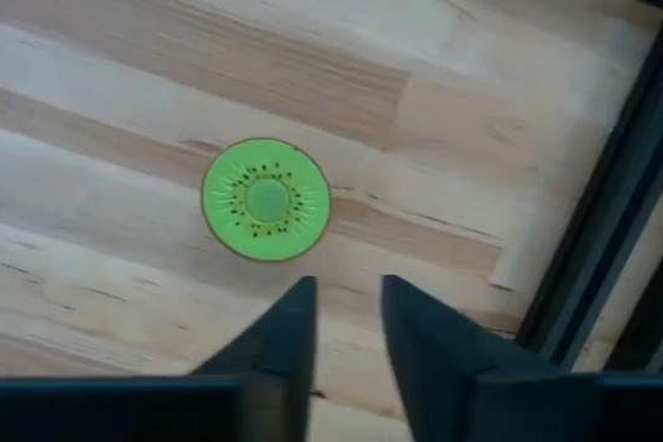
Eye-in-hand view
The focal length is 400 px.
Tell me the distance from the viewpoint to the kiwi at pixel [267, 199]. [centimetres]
15.5 centimetres.
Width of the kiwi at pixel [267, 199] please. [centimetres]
4.9 centimetres.
